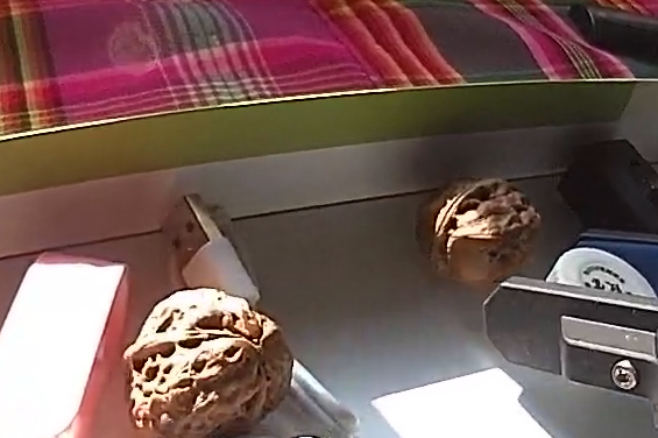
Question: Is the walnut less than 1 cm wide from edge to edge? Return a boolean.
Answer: False

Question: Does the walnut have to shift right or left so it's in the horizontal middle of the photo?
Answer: Right.

